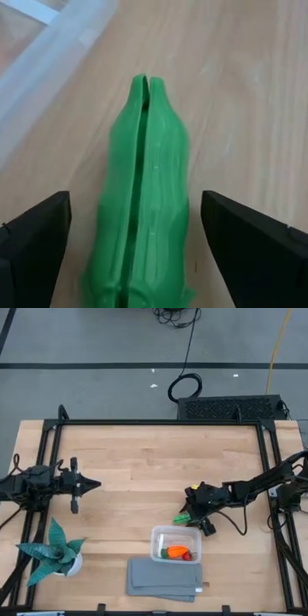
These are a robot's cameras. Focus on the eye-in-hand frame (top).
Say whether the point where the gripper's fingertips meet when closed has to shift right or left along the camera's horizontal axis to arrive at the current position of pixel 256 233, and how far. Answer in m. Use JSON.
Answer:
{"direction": "right", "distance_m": 0.034}

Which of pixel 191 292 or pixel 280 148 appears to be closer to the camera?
pixel 191 292

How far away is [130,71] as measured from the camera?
13.0 cm

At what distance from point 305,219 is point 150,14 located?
12.0cm

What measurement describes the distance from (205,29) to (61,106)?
0.088 metres

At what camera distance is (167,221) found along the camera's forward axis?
0.253 ft

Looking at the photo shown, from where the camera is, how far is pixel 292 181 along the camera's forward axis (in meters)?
0.127

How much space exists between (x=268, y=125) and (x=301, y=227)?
45mm

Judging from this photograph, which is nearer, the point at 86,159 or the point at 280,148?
the point at 86,159

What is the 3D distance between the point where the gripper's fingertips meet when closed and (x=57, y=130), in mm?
43

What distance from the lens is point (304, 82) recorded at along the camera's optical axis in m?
0.152

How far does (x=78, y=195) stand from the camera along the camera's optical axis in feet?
0.333

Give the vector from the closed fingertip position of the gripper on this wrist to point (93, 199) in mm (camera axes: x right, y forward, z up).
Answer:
(-15, -7, 2)

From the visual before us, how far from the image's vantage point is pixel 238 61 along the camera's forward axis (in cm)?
14.8

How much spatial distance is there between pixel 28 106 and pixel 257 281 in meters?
0.101

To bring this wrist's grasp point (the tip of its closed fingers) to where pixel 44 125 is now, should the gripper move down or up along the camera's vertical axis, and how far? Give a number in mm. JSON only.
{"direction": "up", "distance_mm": 31}

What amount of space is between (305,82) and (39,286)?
0.151 metres

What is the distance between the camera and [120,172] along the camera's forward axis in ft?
0.265

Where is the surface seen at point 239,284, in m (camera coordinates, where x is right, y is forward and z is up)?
(0.024, 0.085, -0.038)

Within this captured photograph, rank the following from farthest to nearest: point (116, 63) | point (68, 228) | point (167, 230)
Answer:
point (116, 63), point (68, 228), point (167, 230)

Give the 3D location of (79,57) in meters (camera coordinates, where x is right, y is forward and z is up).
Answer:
(-0.035, 0.127, 0.045)

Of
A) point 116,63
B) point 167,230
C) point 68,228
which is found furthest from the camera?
point 116,63

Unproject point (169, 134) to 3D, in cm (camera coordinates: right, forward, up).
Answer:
(0.4, 8.8, 0.6)

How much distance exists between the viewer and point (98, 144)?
0.367 ft

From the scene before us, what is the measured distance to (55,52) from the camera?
0.409 feet
